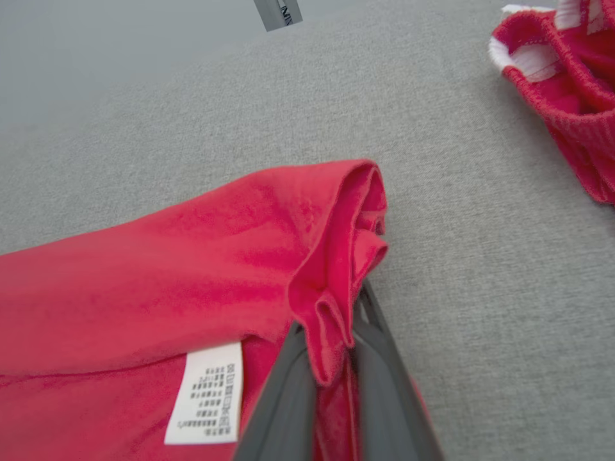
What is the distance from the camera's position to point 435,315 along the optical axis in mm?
118

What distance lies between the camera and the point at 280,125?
207mm

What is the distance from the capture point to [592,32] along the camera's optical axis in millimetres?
150

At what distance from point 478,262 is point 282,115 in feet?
0.495

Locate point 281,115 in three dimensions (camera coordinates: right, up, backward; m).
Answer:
(-0.017, 0.074, -0.212)

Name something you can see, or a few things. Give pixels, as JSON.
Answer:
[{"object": "cloth", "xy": [148, 275]}]

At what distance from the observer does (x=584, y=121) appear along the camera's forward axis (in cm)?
10.3

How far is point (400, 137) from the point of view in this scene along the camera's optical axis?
6.71 inches

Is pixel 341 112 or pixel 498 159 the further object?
pixel 341 112

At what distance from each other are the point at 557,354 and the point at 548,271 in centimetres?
3.2

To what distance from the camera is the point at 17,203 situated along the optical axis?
0.845 ft

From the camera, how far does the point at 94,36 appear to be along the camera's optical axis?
1.953ft

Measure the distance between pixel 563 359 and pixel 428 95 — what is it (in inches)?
5.94

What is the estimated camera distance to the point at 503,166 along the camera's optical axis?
0.468ft

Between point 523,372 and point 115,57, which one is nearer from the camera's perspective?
point 523,372

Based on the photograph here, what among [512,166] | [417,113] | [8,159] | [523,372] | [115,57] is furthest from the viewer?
[115,57]

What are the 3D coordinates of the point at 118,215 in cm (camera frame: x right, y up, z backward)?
(-11.7, 0.9, -20.6)

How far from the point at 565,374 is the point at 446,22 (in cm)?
23.5
